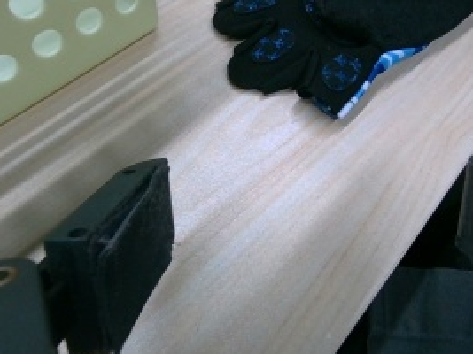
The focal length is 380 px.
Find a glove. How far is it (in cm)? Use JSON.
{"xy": [337, 6], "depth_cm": 15.3}
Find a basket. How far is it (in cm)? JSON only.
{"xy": [43, 4], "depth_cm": 10.7}
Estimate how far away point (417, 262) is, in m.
0.208
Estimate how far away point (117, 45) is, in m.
0.141
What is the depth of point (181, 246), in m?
0.113
